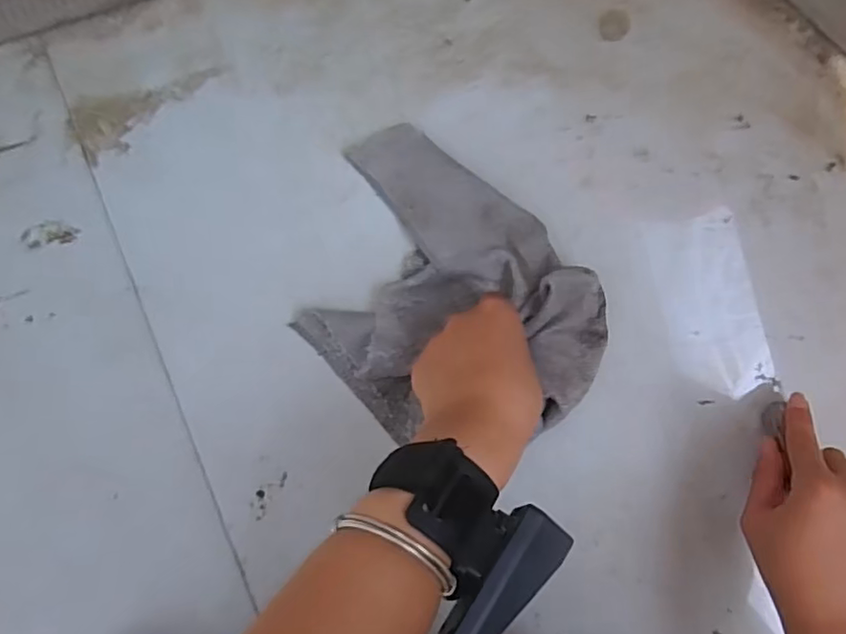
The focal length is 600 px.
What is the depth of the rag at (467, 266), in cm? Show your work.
Endpoints: (344, 151), (592, 383)
Actual size ~ 20.3 cm
Size in the image = sqrt((592 - 344)**2 + (383 - 151)**2) = 340 px
Depth = focal length * actual size / size in the image = 600 * 20.3 / 340 = 35.8 cm
